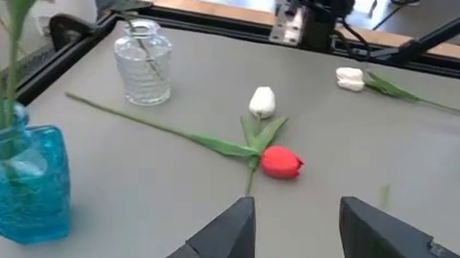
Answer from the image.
Would the right arm have the shorter reach to the blue vase, if arms stood at the photo's left and right edges? -> No
Does nudging the blue vase on its right side, as the camera sees it, move it farther or closer, relative to the red bud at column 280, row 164? -> Farther
Suppose the red bud and the blue vase were aligned directly in front of the lens, one behind the other. Which would hide the other, the red bud or the blue vase? -> The blue vase
Suppose a leash fixed at the camera lets a toy go as far as the blue vase at most. Could the toy get to the red bud? -> No
